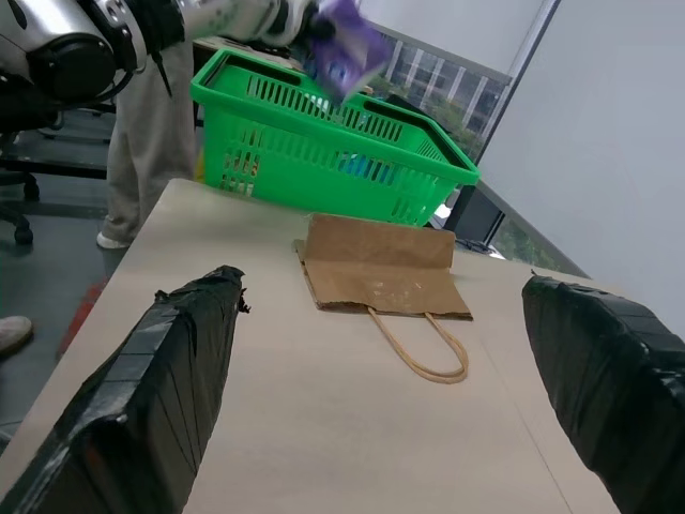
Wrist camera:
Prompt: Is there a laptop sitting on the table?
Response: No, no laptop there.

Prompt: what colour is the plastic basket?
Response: Bright green

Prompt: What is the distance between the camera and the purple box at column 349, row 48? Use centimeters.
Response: 43.2 centimeters

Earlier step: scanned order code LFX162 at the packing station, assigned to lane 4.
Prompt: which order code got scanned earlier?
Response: The scanned order code was LFX162.

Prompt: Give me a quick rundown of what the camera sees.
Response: A light-coloured table has a brown paper bag with a twisted handle lying on it and a green plastic basket behind it. Two black-wrapped gripper fingers frame the view, and a white and black robot arm at the top is holding something purple over the basket. Someone in light trousers is standing to the left, with windows and a pale wall or panel on the right.

